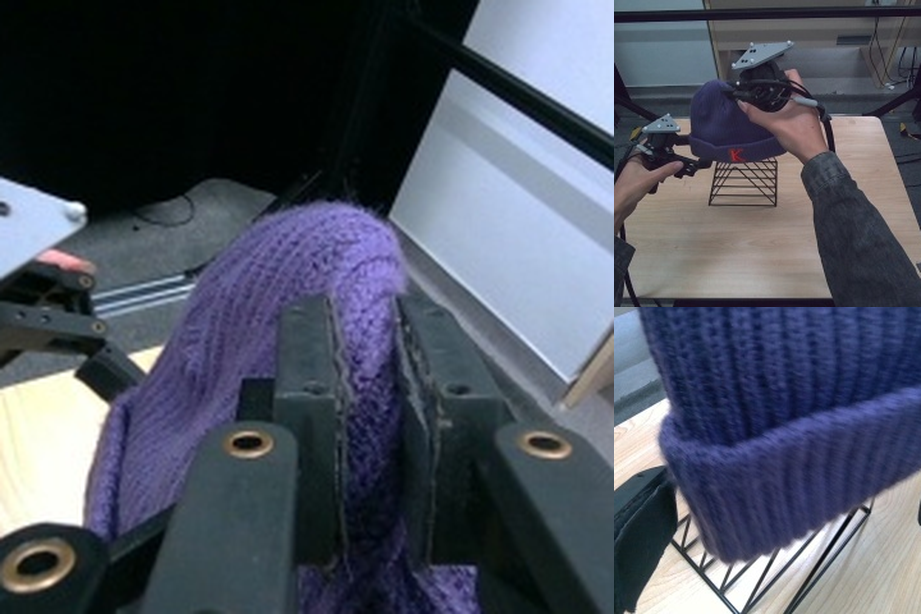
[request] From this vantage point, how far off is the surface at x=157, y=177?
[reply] 1.60m.
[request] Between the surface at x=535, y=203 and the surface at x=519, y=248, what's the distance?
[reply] 0.13m.
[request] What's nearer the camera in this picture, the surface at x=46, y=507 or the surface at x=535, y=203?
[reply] The surface at x=46, y=507.
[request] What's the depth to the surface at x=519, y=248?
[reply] 1.52m.
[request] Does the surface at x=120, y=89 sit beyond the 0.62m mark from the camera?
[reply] Yes.
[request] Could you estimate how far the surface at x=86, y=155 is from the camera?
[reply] 1.44m.
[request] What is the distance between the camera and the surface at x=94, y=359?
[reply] 0.27m.
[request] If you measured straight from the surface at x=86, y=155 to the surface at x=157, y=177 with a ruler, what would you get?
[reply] 0.21m.
